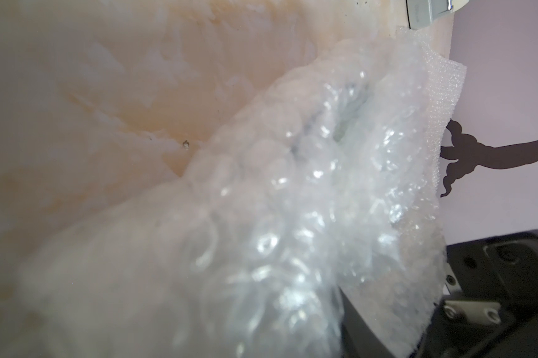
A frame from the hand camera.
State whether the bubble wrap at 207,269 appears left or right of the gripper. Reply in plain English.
In the photo, the bubble wrap at 207,269 is found to the left of the gripper.
